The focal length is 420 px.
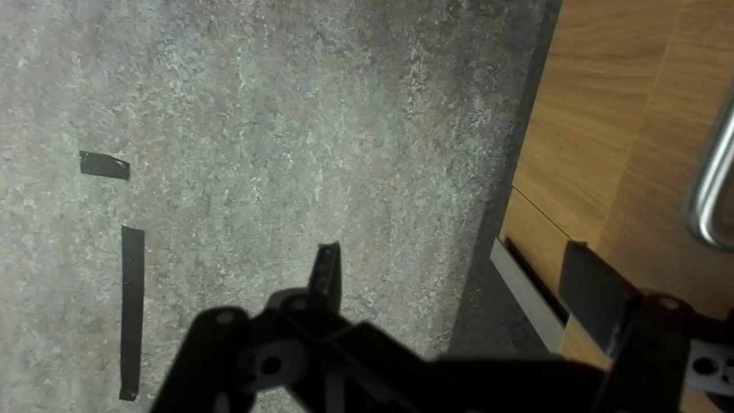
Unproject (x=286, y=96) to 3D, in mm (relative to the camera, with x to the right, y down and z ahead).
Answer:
(-163, -218, 827)

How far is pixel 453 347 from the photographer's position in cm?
106.0

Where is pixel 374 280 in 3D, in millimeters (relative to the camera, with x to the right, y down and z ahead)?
(11, 171, 982)

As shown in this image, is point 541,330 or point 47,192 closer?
point 541,330

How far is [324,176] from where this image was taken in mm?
888

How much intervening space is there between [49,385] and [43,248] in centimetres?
39.5

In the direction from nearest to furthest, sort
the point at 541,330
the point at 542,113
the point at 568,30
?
the point at 541,330 < the point at 568,30 < the point at 542,113

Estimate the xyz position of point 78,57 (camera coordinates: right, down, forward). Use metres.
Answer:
(-0.548, -0.284, 0.795)

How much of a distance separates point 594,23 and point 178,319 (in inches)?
40.21

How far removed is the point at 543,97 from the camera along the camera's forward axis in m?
0.707

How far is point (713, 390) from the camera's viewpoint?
4.43 inches

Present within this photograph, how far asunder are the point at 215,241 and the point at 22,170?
40.9 centimetres

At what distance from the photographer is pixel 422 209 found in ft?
3.018

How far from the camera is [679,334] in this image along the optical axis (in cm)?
9.6

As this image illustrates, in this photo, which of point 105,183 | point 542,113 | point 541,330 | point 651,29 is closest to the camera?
point 651,29

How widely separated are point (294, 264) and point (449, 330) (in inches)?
16.39

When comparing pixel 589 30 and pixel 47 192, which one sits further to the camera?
pixel 47 192

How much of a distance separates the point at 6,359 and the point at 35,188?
48.3cm

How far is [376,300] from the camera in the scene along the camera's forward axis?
1.002 meters

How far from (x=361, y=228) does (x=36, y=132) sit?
0.683m

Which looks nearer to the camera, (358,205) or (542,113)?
(542,113)

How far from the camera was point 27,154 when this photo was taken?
0.857 m

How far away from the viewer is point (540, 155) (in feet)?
2.275
